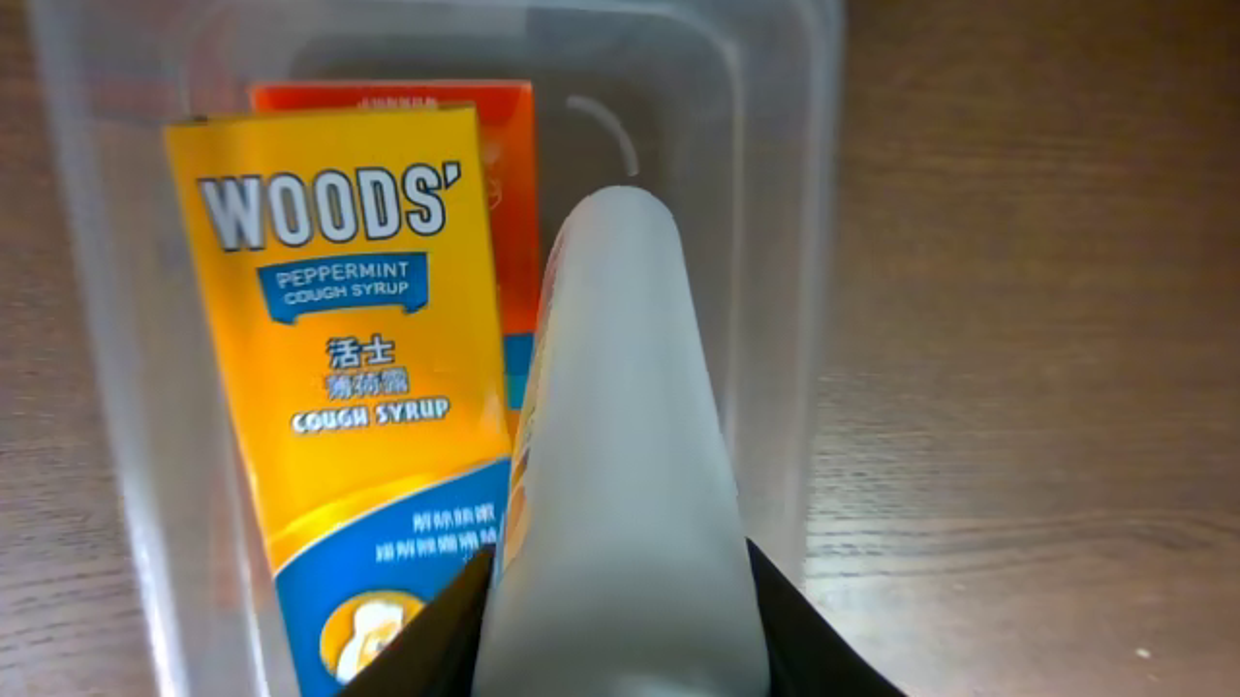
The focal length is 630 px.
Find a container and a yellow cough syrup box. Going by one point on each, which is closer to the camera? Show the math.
Container: pixel (686, 86), depth ≈ 21.4 cm
Yellow cough syrup box: pixel (334, 196), depth ≈ 11.9 cm
Compare the depths: 11.9 < 21.4
Answer: yellow cough syrup box
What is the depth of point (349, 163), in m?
0.12
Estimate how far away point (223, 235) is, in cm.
11.7
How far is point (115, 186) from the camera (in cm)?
18.7
